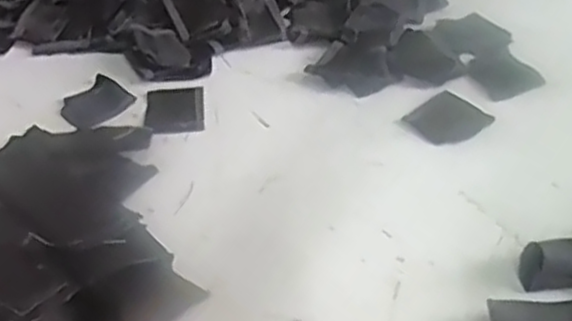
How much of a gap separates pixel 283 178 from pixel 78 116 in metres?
0.188

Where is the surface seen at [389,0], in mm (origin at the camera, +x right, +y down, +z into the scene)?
(94, -146, 678)

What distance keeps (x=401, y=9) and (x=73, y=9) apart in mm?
302

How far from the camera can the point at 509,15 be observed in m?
0.682

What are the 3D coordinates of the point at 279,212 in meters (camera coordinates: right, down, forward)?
(-0.005, 0.036, 0.520)

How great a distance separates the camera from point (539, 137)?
55.9 cm

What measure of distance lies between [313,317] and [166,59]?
0.282 meters

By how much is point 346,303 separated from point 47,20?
40.9 centimetres

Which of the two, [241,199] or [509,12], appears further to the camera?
[509,12]

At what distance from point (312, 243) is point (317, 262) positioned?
0.016m

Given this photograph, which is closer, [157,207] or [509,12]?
[157,207]

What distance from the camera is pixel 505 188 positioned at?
526 millimetres

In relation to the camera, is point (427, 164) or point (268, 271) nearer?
point (268, 271)

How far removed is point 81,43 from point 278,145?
0.226 m

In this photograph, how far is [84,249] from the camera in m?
0.443

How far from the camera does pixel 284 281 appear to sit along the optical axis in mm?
475

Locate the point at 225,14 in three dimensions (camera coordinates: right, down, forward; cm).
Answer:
(-5.4, -13.1, 66.2)

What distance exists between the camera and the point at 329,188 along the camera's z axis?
20.98 inches

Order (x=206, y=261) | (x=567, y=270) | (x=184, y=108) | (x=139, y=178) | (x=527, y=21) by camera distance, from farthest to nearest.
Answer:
(x=527, y=21) → (x=184, y=108) → (x=139, y=178) → (x=206, y=261) → (x=567, y=270)

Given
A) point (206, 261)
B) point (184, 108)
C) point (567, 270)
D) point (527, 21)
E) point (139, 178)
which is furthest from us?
point (527, 21)

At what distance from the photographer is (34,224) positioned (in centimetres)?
46.6

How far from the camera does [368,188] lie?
53.0cm

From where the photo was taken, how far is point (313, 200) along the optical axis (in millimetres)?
524
